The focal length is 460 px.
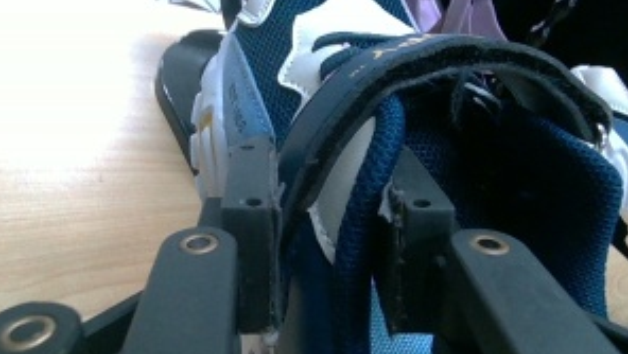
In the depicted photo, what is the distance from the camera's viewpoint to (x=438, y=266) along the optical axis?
8.1 cm

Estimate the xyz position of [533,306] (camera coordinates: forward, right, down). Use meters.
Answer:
(0.062, 0.029, 0.017)

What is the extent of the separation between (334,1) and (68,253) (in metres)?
0.186

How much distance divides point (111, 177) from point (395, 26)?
8.21 inches

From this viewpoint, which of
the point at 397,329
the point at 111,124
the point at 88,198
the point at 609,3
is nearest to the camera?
the point at 397,329

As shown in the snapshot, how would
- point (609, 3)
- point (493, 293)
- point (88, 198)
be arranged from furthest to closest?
point (609, 3) > point (88, 198) > point (493, 293)

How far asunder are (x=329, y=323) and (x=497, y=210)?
0.212 feet

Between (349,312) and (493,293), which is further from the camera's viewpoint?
(349,312)

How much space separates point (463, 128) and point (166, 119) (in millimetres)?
287

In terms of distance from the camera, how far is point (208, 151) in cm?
15.5

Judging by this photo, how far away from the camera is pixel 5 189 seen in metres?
0.246

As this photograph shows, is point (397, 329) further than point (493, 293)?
Yes

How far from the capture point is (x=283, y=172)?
0.099 metres

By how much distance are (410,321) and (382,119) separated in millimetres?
39

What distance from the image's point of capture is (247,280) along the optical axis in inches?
3.23

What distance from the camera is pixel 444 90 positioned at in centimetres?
11.8

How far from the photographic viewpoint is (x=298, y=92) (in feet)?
0.437

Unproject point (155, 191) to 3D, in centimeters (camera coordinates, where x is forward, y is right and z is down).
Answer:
(30.1, -10.5, 1.0)

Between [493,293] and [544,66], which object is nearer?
[493,293]

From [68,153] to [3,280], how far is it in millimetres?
101

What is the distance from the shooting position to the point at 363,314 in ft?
0.288

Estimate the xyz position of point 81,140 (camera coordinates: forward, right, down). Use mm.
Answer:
(301, -156, -24)

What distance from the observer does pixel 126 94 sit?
36.2 centimetres
